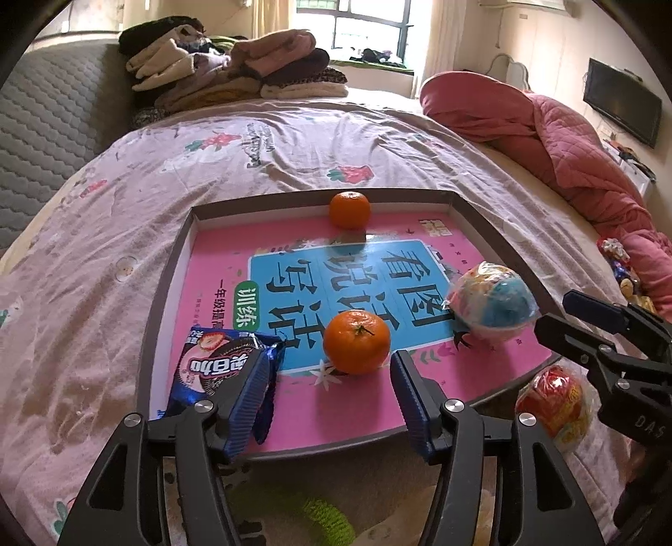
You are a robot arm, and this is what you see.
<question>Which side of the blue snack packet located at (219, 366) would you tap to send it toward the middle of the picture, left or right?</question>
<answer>left</answer>
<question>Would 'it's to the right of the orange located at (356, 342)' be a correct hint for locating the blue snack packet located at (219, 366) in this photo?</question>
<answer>no</answer>
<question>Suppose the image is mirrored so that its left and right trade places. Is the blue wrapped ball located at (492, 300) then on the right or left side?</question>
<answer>left</answer>
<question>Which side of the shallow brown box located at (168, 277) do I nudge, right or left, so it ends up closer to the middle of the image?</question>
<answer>left</answer>
